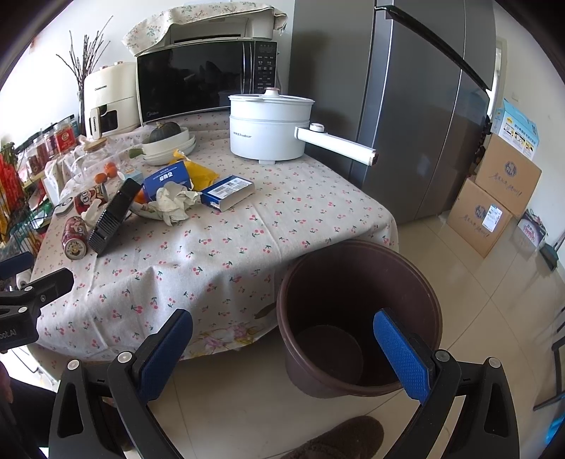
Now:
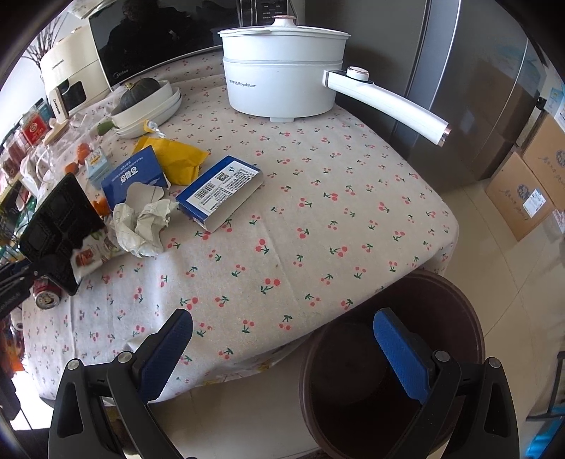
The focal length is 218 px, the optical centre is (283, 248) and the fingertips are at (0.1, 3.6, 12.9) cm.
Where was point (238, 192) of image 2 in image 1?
[240, 190]
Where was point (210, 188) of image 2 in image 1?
[222, 188]
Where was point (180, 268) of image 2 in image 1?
[200, 226]
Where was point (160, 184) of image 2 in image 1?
[186, 185]
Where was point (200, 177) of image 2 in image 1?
[213, 185]
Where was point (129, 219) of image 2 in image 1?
[168, 196]
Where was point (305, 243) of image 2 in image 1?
[280, 217]
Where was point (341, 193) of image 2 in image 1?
[303, 198]
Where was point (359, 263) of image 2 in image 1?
[314, 227]
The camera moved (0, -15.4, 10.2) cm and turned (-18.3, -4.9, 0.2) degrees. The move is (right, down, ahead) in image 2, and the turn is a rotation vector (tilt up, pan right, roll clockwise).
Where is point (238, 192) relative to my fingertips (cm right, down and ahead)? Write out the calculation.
Same point in image 1: (240, 190)
Lens distortion: small
Corrected for the turn = (240, 190) rotated by (18.3, 4.9, -0.2) degrees = (254, 107)
Shift in y = 107 - 192 = -85 px
Pixels from centre = 107 - 248 = -141 px
Depth = (focal length * move down - pixels from centre * move ahead) / shift = (218 * (-15.4) - (-141) * 10.2) / (-85) = (-3357.2 - (-1438.2)) / (-85) = -1919 / (-85) = 22.6 cm
Right of the camera ≈ -5.0 cm
Down from the camera ≈ -6.1 cm
Offset = (right, down, depth) - fingertips = (-5.0, -6.1, 22.6) - (0.1, 3.6, 12.9) = (-5.1, -9.7, 9.7) cm
Between the fingers? no
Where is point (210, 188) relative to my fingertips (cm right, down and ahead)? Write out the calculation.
Same point in image 1: (222, 188)
Lens distortion: small
Corrected for the turn = (222, 188) rotated by (18.3, 4.9, -0.2) degrees = (234, 105)
Shift in y = 105 - 188 = -83 px
Pixels from centre = 105 - 248 = -143 px
Depth = (focal length * move down - pixels from centre * move ahead) / shift = (218 * (-15.4) - (-143) * 10.2) / (-83) = (-3357.2 - (-1458.6)) / (-83) = -1898.6 / (-83) = 22.9 cm
Right of the camera ≈ -8.2 cm
Down from the camera ≈ -6.7 cm
Offset = (right, down, depth) - fingertips = (-8.2, -6.7, 22.9) - (0.1, 3.6, 12.9) = (-8.3, -10.3, 10.0) cm
Between the fingers? no
